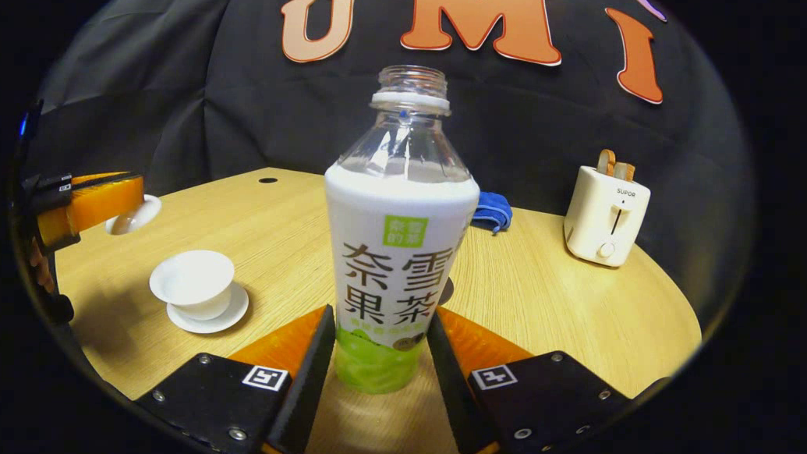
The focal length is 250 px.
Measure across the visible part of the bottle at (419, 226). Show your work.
Actual span ≈ 4.6 cm
Opposite edges: (331, 232), (468, 224)
Span in the image = √((468 - 331)² + (232 - 224)²) = 137 px
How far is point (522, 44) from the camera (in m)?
0.33
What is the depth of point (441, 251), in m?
0.08
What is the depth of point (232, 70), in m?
0.62
